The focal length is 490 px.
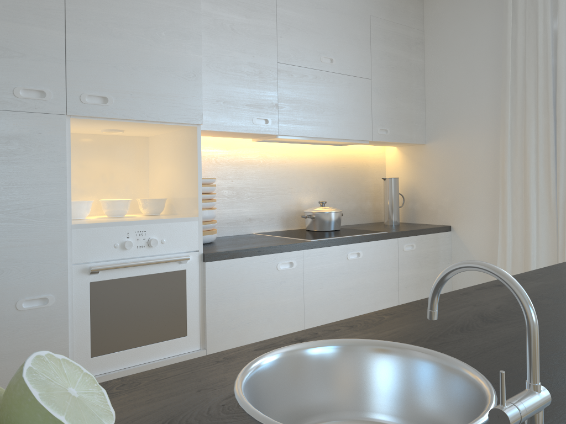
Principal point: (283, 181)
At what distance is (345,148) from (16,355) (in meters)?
2.55

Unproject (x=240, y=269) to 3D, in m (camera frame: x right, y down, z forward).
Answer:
(-0.21, 0.43, 2.39)

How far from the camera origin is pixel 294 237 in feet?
9.44

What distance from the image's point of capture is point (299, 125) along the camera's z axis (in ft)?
9.51

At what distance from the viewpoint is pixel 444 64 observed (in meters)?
3.54

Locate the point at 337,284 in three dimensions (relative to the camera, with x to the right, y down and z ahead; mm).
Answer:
(311, 589, 2797)

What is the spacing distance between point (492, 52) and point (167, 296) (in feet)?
8.48

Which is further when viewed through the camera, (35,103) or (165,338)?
(165,338)

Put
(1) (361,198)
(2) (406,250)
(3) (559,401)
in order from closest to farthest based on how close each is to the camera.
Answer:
(3) (559,401) → (2) (406,250) → (1) (361,198)

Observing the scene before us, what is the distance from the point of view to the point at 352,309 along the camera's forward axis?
287 centimetres

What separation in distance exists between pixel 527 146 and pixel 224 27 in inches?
76.6

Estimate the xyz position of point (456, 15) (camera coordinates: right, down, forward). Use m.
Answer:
(1.23, -1.17, 3.47)

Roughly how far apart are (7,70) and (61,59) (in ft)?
0.65

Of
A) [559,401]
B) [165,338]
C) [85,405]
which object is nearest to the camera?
[85,405]

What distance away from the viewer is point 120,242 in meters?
2.05

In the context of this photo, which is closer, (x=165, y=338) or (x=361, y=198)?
(x=165, y=338)

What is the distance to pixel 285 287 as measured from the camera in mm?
2561

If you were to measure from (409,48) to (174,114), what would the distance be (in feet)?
6.85

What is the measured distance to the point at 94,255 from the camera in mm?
1977

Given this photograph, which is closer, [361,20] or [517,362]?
[517,362]

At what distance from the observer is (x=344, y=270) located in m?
2.83

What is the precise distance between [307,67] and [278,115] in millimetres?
380

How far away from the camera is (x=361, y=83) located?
3.24 m
